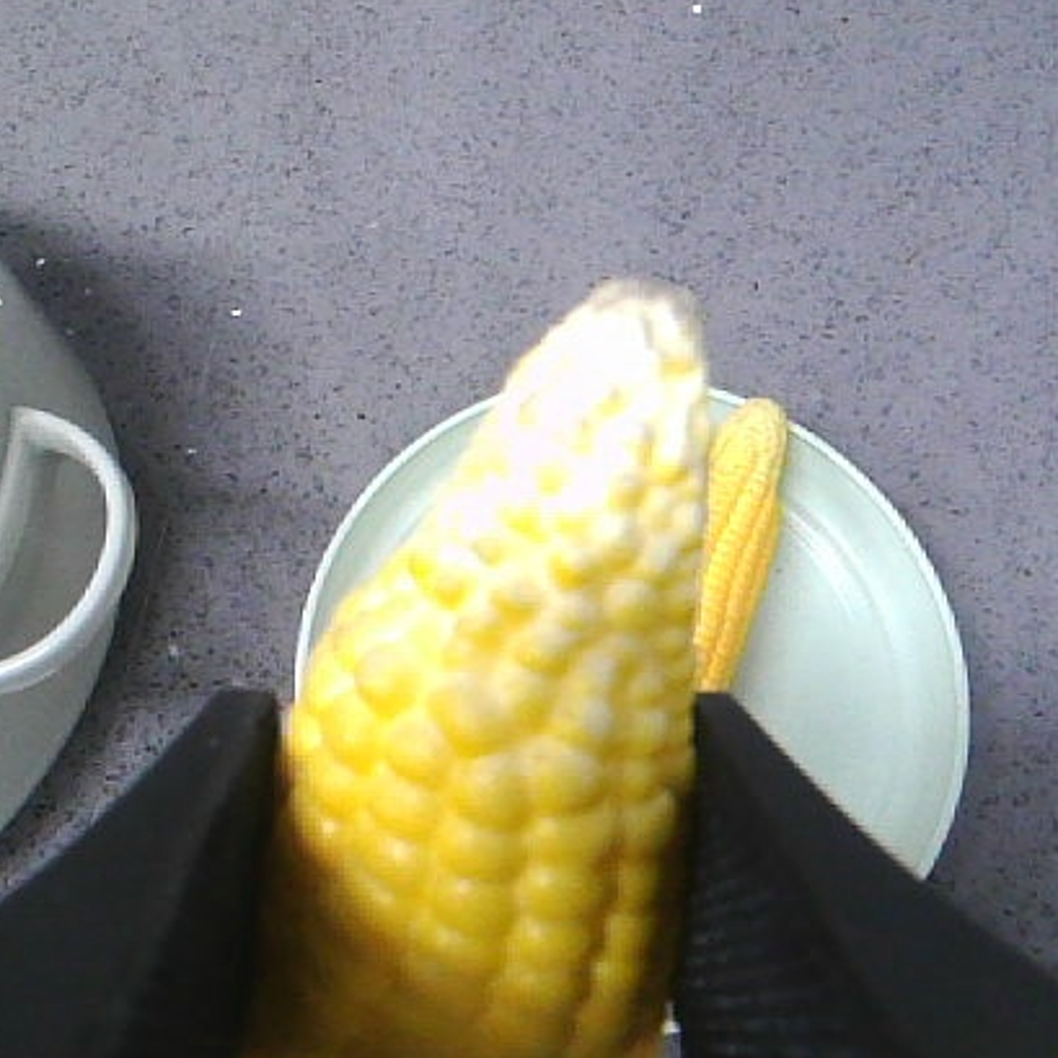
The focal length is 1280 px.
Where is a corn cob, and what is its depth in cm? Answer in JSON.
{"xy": [469, 922], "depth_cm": 9.7}
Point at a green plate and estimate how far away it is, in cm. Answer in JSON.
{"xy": [854, 673], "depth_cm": 37.8}
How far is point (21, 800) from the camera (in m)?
0.37
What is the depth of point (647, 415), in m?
0.11
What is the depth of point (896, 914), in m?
0.08
